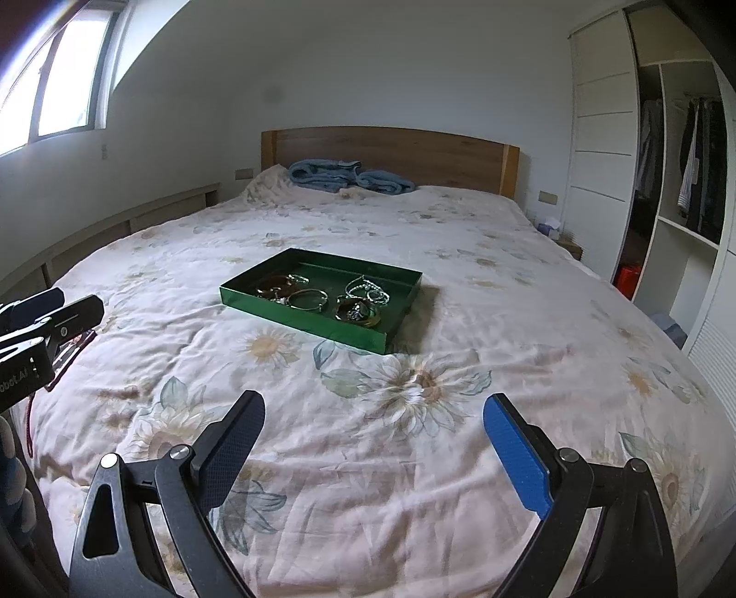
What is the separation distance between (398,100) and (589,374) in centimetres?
199.4

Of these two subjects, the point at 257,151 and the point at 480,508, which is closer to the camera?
the point at 480,508

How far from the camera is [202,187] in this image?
5.695ft

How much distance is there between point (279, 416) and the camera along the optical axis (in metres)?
0.260

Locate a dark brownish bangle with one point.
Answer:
(271, 291)

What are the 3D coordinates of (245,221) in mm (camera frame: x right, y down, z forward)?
(-524, -376, 1028)

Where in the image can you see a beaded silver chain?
[368,291]

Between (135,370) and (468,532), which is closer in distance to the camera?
(468,532)

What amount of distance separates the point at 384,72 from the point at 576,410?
2186 mm

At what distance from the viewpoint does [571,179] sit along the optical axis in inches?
63.50

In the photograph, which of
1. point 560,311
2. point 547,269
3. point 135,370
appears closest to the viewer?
point 135,370

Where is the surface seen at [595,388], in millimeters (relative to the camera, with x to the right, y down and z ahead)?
(306, 103, 295)

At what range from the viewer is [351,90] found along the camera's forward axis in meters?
1.541

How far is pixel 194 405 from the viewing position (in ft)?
0.840

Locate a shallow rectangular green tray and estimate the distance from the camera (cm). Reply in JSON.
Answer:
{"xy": [294, 317], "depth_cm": 38.8}

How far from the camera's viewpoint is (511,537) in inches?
6.10

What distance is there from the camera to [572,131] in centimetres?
142.7

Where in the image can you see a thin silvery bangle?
(308, 298)

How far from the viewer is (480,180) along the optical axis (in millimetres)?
1694

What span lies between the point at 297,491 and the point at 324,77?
2287 millimetres

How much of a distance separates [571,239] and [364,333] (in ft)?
6.860
